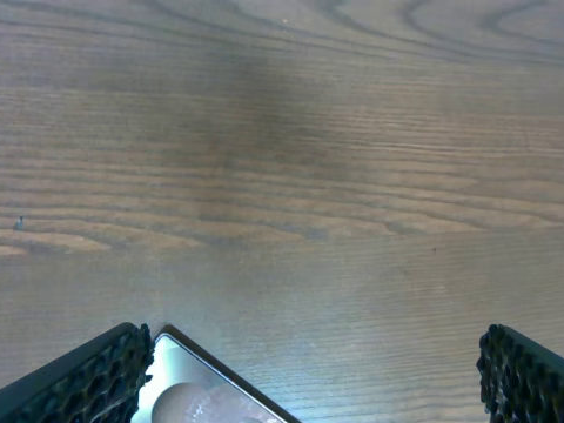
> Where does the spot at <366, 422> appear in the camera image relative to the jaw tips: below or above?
The spot at <366, 422> appears below the jaw tips in the camera image.
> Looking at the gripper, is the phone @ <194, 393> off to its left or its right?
Pretty sure it's left.
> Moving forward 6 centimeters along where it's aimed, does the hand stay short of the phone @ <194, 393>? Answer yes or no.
Yes.
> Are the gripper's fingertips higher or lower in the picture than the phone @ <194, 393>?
The gripper's fingertips are higher in the picture.
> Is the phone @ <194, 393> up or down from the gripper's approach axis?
It's down.
